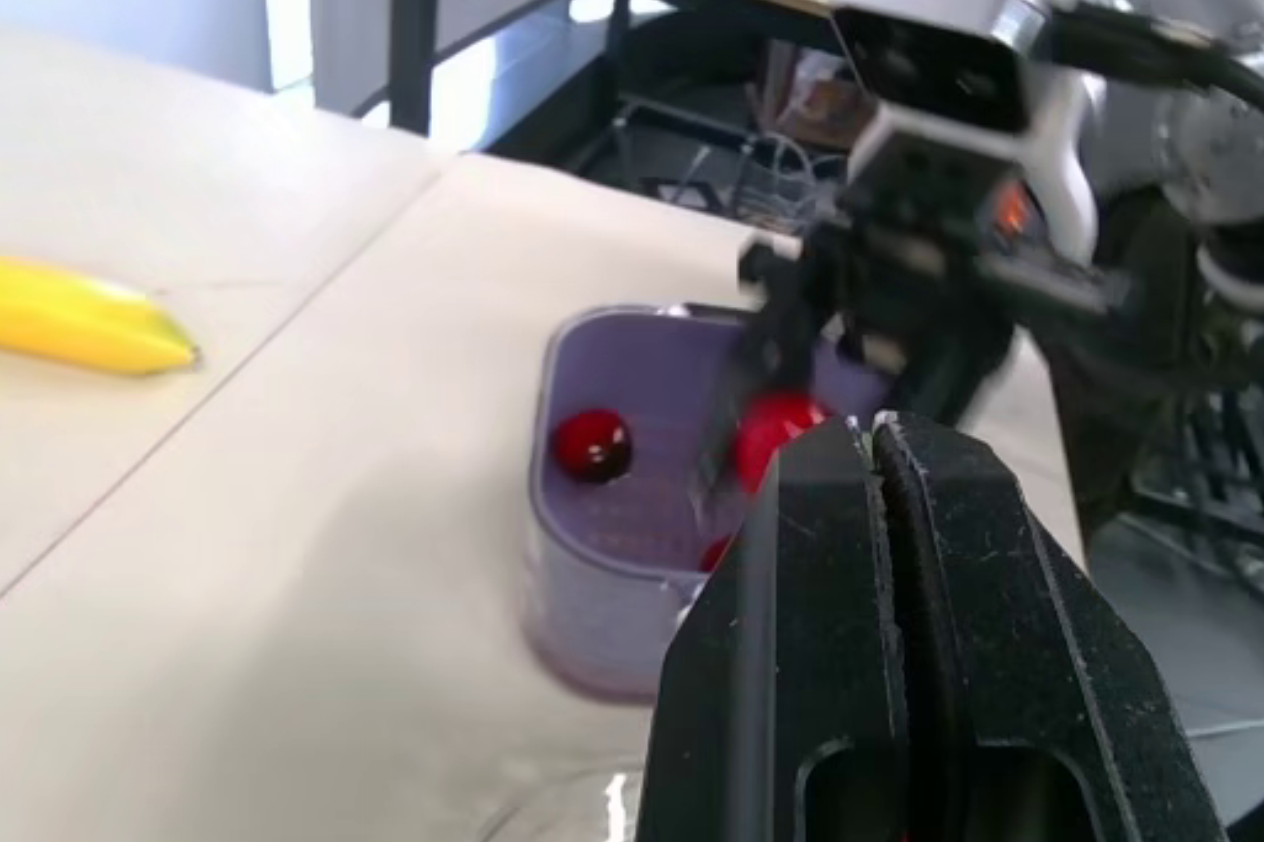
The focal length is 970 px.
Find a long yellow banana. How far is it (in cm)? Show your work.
Position in the image: (55, 313)
Edge pixels: (81, 363), (99, 281)
Size in the image = sqrt((99 - 81)^2 + (363 - 281)^2) = 84 px
Physical size ≈ 3.5 cm
Distance from the camera = focal length * physical size / size in the image = 970 * 3.5 / 84 = 40.4 cm
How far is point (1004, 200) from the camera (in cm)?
22.3
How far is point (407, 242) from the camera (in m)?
0.53
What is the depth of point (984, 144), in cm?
22.8
